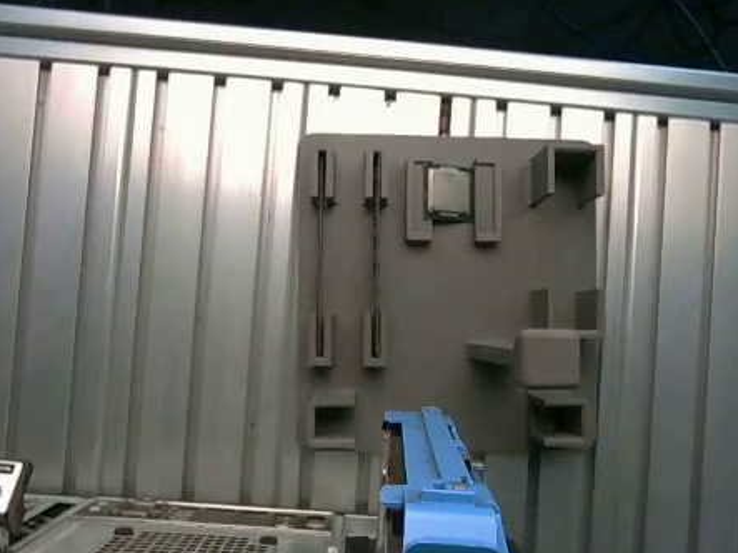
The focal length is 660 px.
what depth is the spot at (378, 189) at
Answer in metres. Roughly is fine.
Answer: 0.43 metres
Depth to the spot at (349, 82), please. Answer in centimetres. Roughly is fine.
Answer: 47 centimetres
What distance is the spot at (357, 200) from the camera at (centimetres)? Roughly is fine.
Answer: 45 centimetres
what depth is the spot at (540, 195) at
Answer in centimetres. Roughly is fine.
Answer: 44 centimetres
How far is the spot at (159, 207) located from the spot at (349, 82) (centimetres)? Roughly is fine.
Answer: 16 centimetres
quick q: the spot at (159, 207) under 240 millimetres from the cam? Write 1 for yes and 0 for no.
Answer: 0
